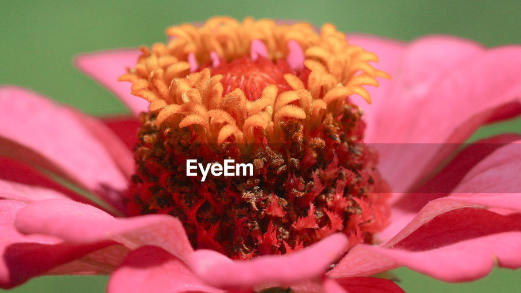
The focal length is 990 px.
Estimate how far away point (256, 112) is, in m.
0.080
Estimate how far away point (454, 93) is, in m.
0.095
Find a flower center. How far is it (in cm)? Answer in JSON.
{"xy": [257, 136], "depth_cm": 8.0}
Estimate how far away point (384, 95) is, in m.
0.104
